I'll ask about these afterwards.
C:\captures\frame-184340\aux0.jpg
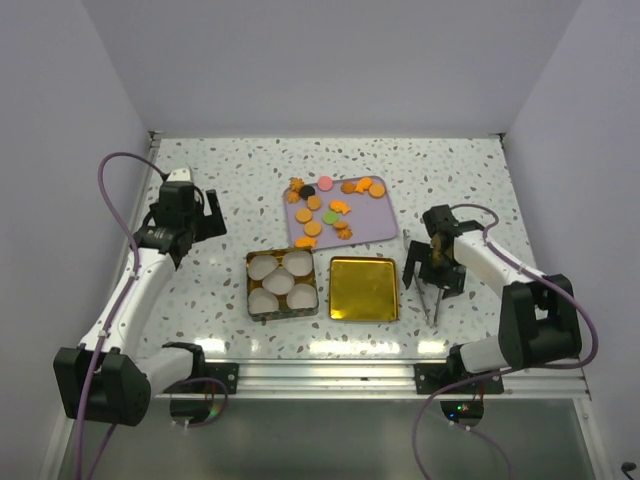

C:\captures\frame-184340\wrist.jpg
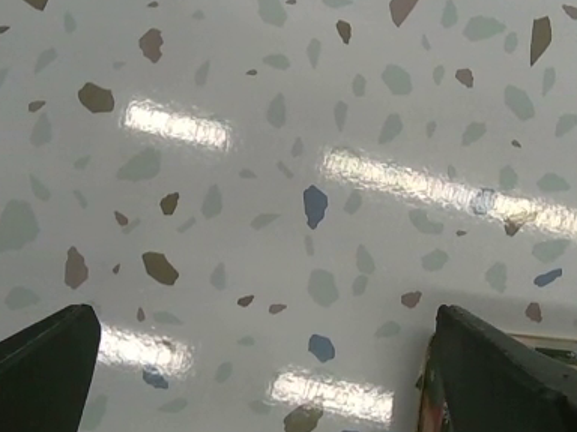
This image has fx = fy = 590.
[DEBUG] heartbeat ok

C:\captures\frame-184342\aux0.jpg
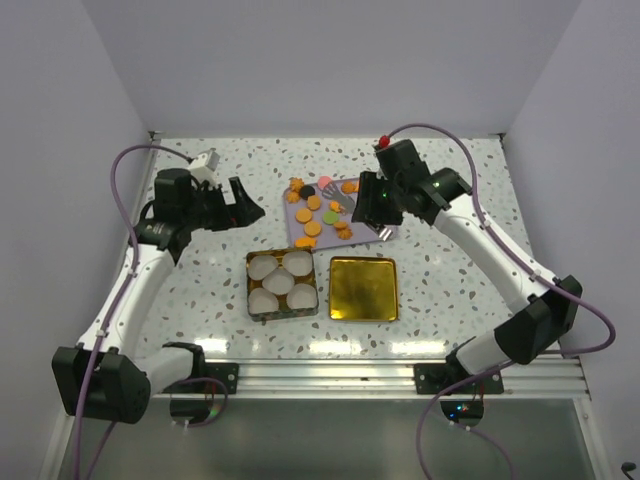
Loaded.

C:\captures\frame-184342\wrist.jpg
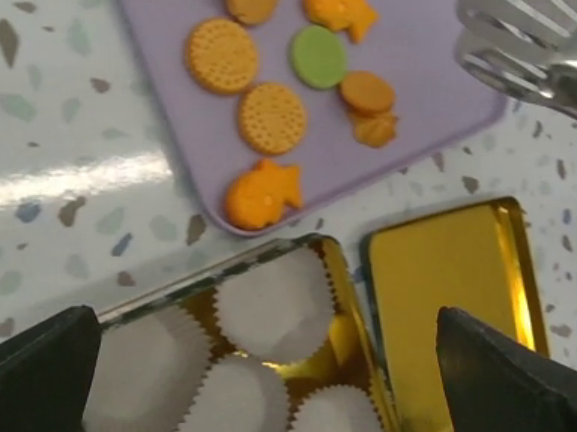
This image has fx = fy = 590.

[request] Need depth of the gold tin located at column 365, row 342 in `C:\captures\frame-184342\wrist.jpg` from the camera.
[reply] 368 millimetres.
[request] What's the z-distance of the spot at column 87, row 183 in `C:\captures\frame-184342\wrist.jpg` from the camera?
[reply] 331 millimetres.
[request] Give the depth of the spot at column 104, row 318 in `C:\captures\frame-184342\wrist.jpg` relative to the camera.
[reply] 302 millimetres.
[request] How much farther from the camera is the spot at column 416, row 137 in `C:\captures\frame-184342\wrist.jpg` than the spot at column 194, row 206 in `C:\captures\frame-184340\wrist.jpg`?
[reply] 159 millimetres.
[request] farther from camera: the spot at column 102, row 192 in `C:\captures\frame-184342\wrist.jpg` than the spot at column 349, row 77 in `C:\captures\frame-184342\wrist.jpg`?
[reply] No.
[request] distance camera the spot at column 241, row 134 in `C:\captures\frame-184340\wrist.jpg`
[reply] 300 millimetres.
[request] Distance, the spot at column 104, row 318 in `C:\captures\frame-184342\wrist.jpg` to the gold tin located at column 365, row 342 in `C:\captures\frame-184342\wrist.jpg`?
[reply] 160 millimetres.
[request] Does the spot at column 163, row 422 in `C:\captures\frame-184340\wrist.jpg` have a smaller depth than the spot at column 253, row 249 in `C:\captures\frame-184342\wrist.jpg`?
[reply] Yes.
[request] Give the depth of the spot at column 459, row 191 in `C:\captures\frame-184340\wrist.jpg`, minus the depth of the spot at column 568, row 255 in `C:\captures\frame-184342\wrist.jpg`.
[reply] -246 millimetres.
